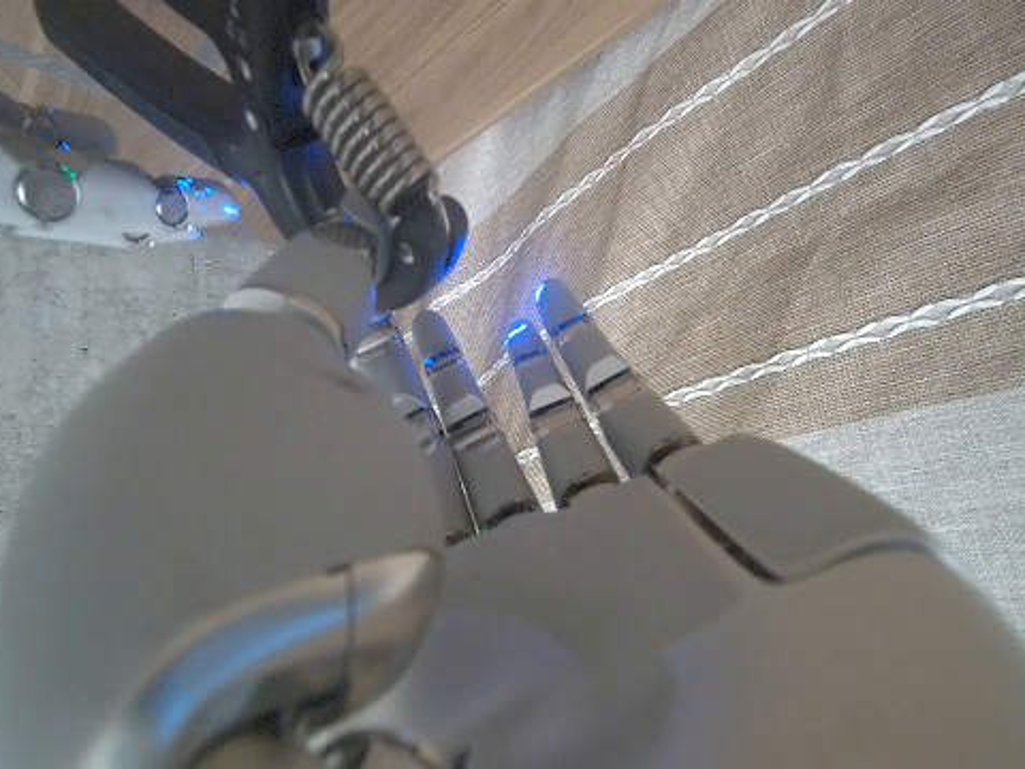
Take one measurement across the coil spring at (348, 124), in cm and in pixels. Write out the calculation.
Actual span ≈ 1.5 cm
Edge pixels: (324, 141), (387, 99)
Span in the image = √((387 - 324)² + (141 - 99)²) = 76 px
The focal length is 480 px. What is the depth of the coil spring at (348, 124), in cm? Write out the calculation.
Distance = focal length × actual span / span in the image = 480 × 1.5 / 76 = 9.5 cm
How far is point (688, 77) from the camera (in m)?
0.400
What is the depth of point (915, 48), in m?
0.311
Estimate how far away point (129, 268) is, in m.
0.588
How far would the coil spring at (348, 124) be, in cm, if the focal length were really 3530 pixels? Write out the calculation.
Distance = focal length × actual span / span in the image = 3530 × 1.5 / 76 = 69.7 cm
